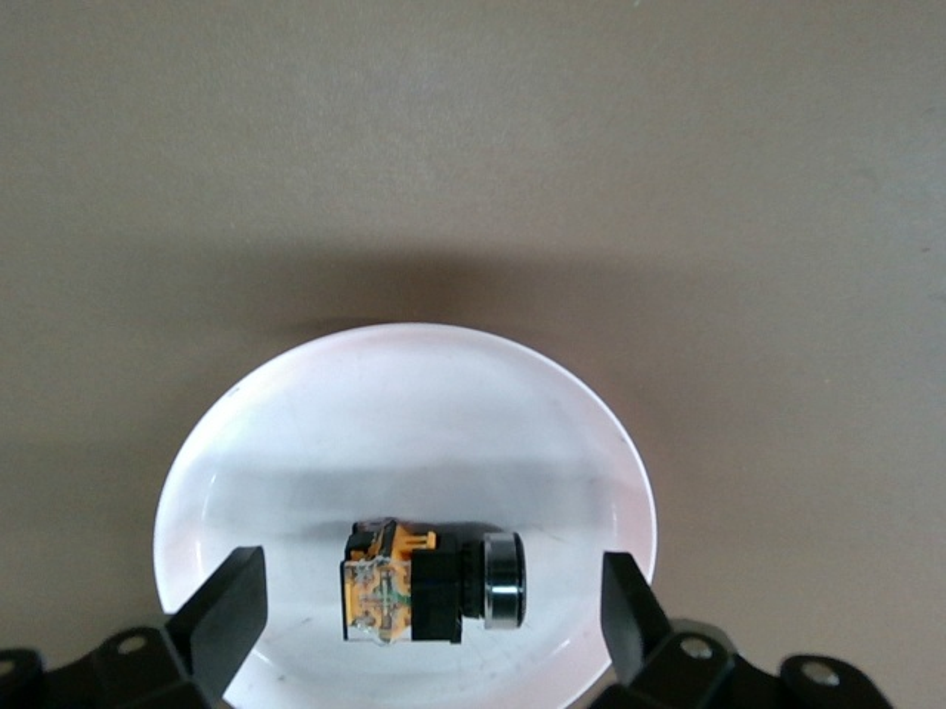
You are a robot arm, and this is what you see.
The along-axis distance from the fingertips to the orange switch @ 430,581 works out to 1.4 inches.
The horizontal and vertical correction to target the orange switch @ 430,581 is 0.2 inches to the left and 1.0 inches down.
